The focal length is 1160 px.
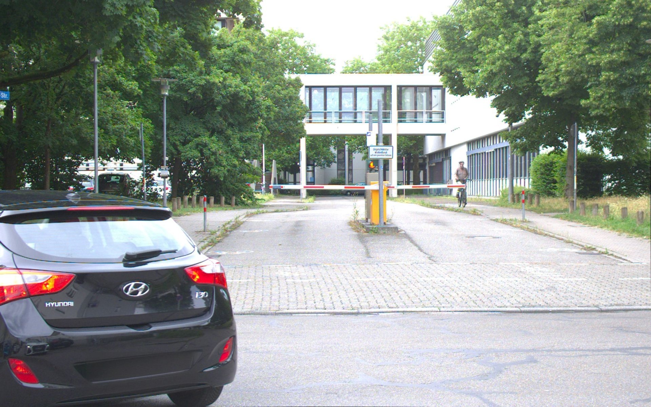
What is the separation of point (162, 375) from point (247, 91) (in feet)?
135

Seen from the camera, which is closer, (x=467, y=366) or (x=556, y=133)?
(x=467, y=366)

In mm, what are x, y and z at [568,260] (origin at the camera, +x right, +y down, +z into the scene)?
(4308, 1075, 20418)

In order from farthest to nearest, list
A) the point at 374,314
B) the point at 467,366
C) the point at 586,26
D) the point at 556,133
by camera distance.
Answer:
the point at 556,133, the point at 586,26, the point at 374,314, the point at 467,366

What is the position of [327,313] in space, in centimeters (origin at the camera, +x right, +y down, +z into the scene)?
(5, 139, 1427)

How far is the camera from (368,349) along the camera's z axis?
422 inches

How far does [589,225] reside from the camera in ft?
101

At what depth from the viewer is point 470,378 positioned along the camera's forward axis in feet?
29.8

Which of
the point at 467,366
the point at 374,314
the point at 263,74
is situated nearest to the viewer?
the point at 467,366

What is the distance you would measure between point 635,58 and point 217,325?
28.0 m

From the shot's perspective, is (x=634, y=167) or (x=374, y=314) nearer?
(x=374, y=314)

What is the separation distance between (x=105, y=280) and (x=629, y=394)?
4.15 metres

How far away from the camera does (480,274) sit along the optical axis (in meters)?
18.2

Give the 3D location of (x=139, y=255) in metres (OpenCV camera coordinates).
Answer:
(-1.13, 0.34, 7.13)

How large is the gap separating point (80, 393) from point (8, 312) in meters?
0.58

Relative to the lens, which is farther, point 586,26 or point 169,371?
point 586,26

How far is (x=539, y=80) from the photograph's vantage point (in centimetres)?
4110

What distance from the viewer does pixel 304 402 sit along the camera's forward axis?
8077 mm

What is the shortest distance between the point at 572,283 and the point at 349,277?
10.9 ft

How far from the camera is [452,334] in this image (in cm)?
1180

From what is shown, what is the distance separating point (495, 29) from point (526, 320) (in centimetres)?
2799

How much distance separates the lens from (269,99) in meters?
49.0

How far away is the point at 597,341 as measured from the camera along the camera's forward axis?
1138 centimetres
